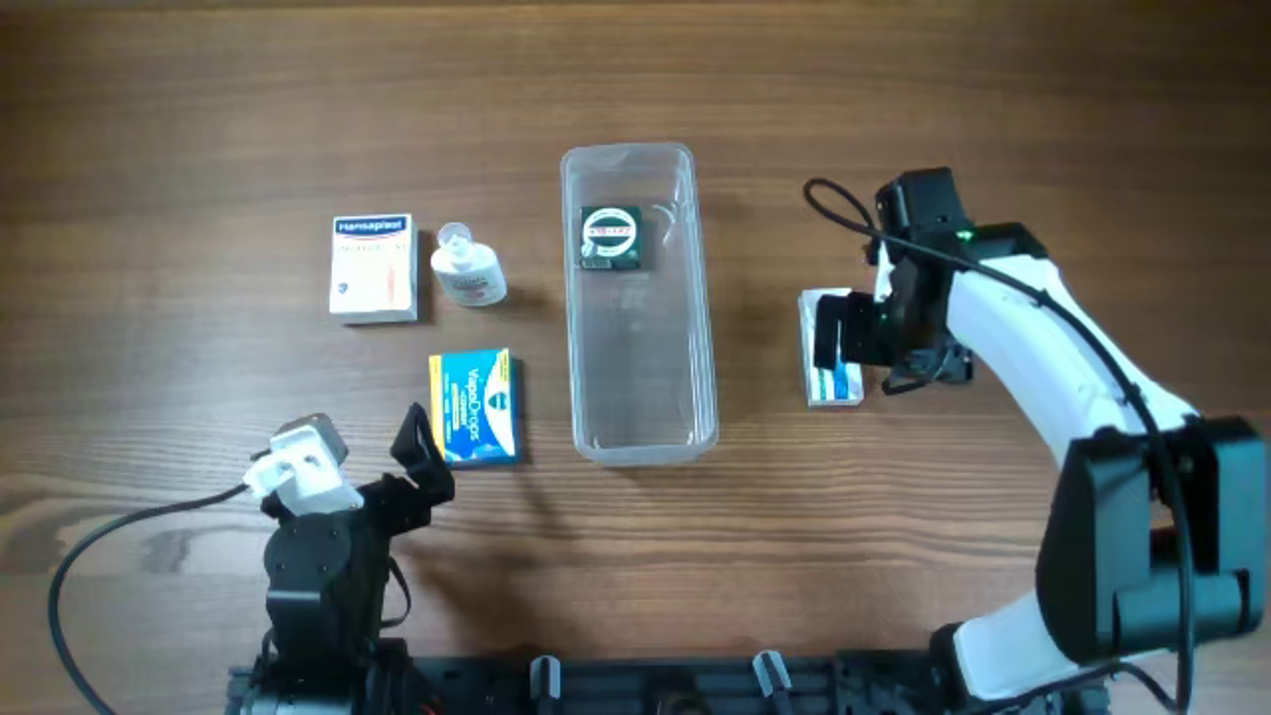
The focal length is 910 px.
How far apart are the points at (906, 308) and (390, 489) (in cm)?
41.4
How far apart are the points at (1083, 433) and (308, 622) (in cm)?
47.8
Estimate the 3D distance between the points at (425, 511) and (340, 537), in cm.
13.3
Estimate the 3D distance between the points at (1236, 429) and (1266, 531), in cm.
5.1
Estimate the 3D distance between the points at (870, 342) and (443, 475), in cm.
38.1
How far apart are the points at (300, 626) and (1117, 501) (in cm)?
48.9
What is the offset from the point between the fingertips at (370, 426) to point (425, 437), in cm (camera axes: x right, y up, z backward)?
5.4, -0.8, 2.4
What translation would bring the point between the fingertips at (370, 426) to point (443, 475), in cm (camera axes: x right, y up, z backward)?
7.6, -3.6, 5.5
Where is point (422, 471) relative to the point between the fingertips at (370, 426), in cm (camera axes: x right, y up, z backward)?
6.2, -3.1, 7.4
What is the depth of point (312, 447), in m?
0.781
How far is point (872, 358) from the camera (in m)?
0.788
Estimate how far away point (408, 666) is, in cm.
70.2
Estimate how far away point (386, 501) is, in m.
0.709
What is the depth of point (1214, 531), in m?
0.472
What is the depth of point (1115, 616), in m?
0.447
